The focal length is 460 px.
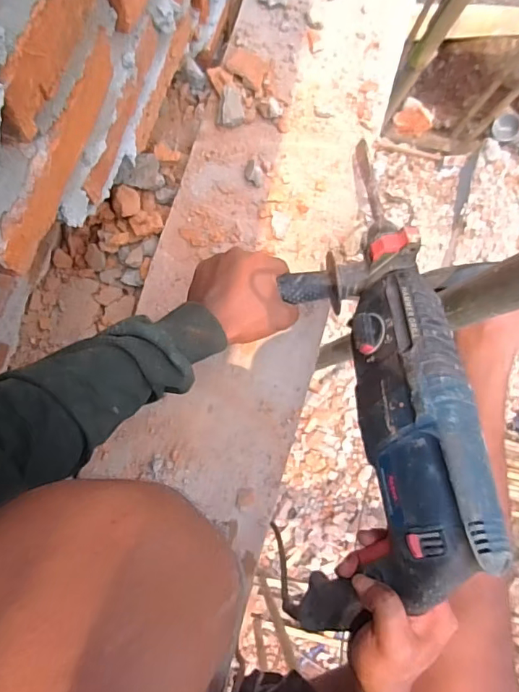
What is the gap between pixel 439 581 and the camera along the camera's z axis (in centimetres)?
34.4

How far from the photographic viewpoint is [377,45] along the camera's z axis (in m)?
0.628

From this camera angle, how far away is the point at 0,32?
197mm

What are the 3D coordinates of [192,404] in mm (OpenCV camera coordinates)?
(-79, 69, 551)

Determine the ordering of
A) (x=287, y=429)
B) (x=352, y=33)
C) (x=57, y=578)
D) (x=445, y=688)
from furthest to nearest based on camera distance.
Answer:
(x=352, y=33) → (x=287, y=429) → (x=445, y=688) → (x=57, y=578)

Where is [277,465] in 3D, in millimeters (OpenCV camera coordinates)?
(21, 141, 549)

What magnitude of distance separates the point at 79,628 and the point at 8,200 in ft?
0.776

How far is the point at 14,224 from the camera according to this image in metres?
0.275

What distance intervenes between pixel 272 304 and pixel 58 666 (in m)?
0.344

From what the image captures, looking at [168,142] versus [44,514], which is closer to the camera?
[44,514]

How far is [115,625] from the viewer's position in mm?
134

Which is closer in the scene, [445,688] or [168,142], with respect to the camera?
[445,688]

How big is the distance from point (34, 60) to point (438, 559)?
400 millimetres

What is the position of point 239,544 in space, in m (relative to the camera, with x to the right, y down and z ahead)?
(-0.022, 0.225, 0.528)

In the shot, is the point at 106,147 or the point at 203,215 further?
the point at 203,215

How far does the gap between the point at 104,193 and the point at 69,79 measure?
12.9 centimetres

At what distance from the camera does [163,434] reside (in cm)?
54.0

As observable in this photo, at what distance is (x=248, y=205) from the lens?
23.02 inches

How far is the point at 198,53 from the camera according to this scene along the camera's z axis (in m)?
0.581

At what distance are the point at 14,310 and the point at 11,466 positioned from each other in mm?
278

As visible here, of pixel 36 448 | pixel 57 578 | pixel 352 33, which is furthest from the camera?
pixel 352 33

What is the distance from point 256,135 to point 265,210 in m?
0.104

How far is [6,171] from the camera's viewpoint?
10.59 inches
